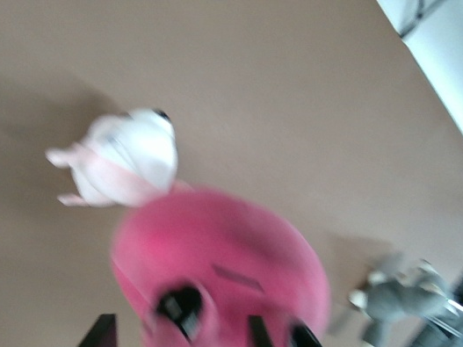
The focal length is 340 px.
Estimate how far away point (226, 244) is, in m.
0.199
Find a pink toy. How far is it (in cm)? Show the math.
Position in the image: (212, 242)
Opposite edges: (136, 312), (313, 252)
Size in pixels = sqrt((313 - 136)^2 + (312 - 252)^2) = 187 px
Actual size ≈ 11.4 cm
Distance = focal length * actual size / size in pixels = 340 * 11.4 / 187 = 20.7 cm
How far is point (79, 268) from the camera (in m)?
0.547
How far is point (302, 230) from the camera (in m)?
0.717
